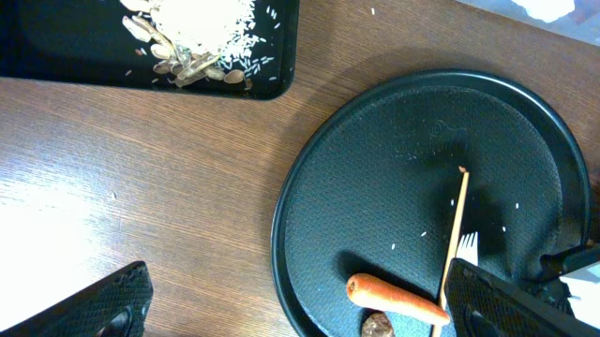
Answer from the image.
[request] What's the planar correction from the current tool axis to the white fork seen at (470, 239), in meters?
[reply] The gripper should go 0.197 meters right and 0.156 meters down.
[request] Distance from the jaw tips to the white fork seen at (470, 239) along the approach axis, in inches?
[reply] Approx. 8.3 inches.
